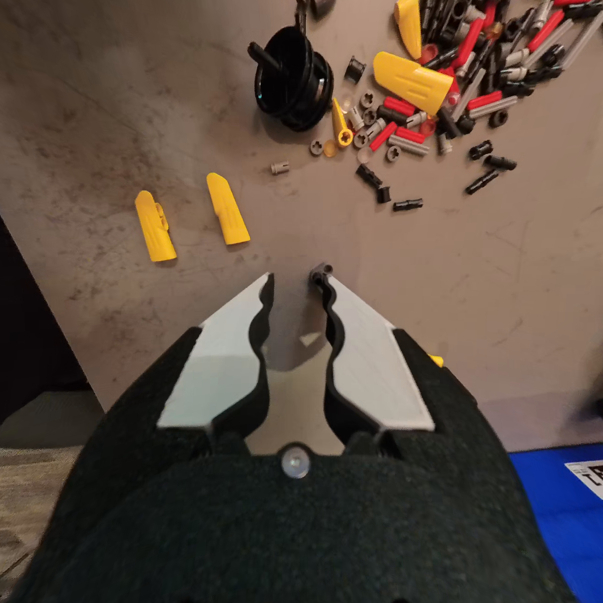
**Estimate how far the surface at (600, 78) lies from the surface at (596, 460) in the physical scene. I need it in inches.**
Estimated: 11.3 in.

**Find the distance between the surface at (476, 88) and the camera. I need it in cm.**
Looks like 13.0 cm.

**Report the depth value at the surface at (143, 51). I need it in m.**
The camera is 0.121 m from the surface at (143, 51).

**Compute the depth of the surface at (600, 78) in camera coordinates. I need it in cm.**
It's roughly 13.0 cm from the lens.

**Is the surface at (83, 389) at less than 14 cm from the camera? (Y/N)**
N

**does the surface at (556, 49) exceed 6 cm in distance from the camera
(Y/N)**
Y

